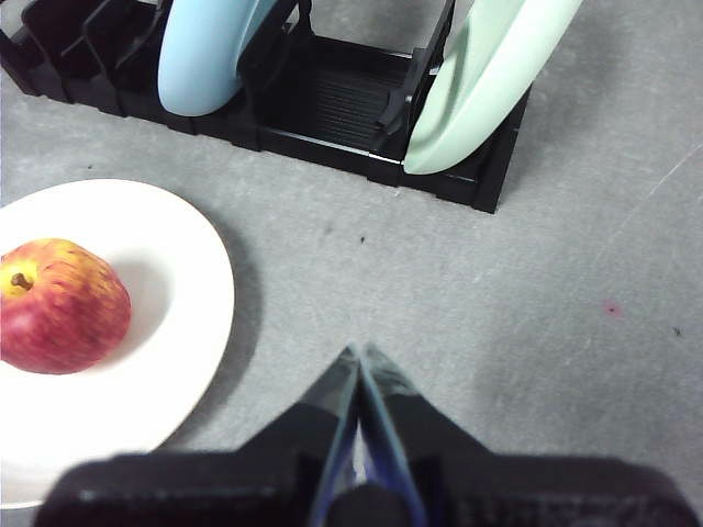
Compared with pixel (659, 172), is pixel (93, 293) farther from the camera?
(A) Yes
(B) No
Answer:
B
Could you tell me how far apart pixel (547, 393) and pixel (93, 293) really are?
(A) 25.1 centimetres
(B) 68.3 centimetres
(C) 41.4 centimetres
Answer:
A
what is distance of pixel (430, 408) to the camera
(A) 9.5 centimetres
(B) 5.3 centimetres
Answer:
A
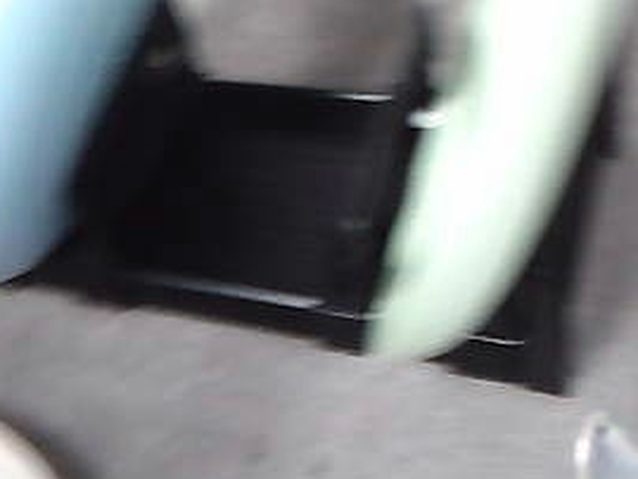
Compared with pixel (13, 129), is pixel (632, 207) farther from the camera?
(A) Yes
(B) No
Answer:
A
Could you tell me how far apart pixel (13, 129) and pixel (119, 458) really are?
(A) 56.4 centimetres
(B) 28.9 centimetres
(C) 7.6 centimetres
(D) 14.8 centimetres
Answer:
D
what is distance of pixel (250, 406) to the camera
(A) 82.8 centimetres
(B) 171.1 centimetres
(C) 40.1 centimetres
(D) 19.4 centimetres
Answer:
C
